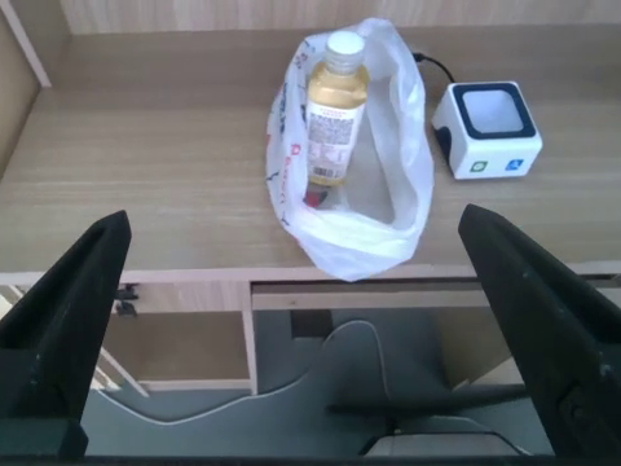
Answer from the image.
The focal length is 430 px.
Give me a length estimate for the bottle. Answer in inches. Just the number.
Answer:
8
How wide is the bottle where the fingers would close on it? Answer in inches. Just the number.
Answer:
2
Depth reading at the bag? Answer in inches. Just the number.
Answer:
16
